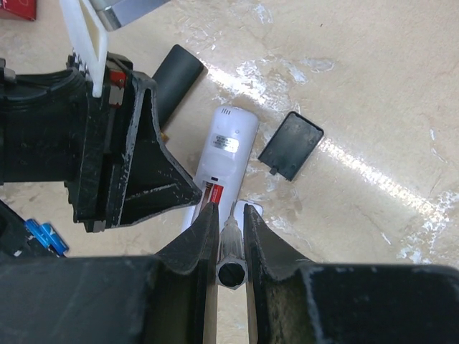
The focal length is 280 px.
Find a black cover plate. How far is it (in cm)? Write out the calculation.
Position in the image: (290, 145)
Edge pixels: (272, 173), (308, 120)
Size in the image = √((308 - 272)² + (173 - 120)²) = 64 px
Physical size ≈ 6.0 cm
Distance = focal length × physical size / size in the image = 280 × 6.0 / 64 = 26.2 cm
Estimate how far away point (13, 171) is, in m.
0.143
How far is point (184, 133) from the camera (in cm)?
29.5
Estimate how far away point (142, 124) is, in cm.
16.4
